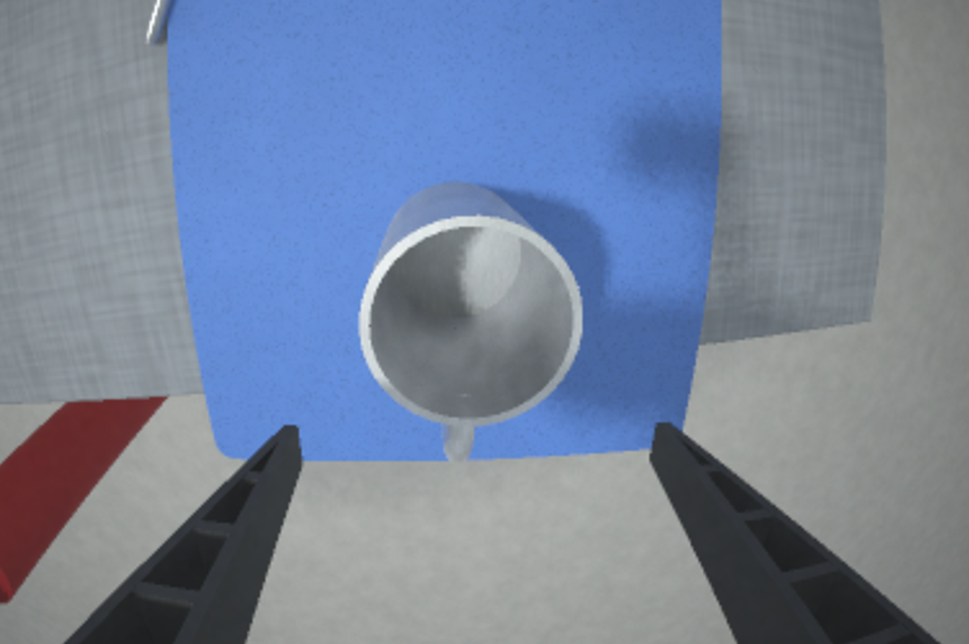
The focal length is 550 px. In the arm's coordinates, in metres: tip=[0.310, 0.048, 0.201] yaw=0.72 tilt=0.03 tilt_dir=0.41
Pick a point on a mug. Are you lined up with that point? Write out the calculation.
Mug: pixel (467, 312)
Going straight down, the gripper lands at: (454, 292)
Error right in the picture ≈ 0.006 m
Error up in the picture ≈ -0.011 m
Picture right, in the arm's axes = (cos(yaw), sin(yaw)) = (cos(0.72), sin(0.72)) = (0.752, 0.659)
Picture up, in the arm's axes = (-sin(yaw), cos(yaw)) = (-0.659, 0.752)
Move = error right × picture right + error up × picture up = 0.006 × (0.752, 0.659) + (-0.011) × (-0.659, 0.752) = (0.012, -0.004) m
Goal = tip + move = (0.310, 0.048) + (0.012, -0.004) = (0.322, 0.044) m
Distance to move = √(0.012² + (-0.004)²) = 0.013 m
Lined up (within 0.02 m)? 0.013 < 0.02, so yes
